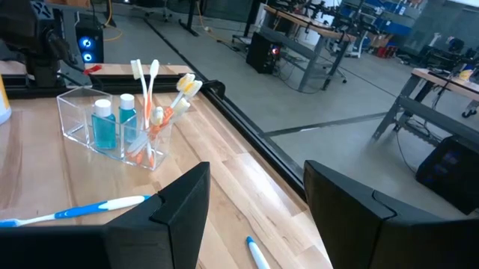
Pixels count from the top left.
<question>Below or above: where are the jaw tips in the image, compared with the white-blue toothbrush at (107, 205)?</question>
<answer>above</answer>
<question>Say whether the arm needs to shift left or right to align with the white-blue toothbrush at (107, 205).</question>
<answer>left</answer>
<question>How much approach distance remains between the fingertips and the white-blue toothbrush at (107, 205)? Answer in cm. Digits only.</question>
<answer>18.4</answer>
